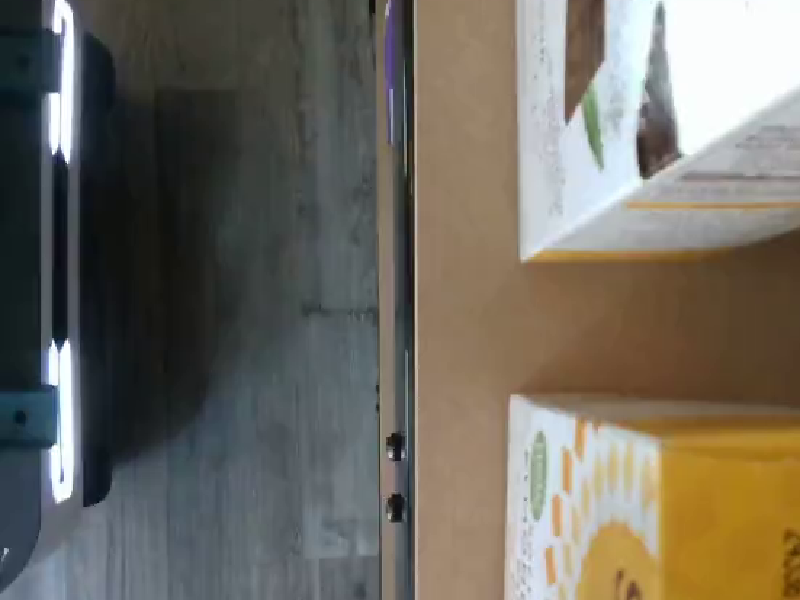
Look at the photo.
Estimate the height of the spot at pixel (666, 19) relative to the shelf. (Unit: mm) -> 128
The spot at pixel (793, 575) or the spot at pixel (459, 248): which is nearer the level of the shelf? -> spot at pixel (459, 248)
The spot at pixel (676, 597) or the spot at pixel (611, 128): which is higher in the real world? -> spot at pixel (676, 597)
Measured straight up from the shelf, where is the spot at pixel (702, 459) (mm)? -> 133
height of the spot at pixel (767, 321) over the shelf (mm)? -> 0
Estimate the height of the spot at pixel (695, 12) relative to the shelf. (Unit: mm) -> 138
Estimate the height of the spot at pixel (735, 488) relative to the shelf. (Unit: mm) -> 134
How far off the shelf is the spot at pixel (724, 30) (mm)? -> 146
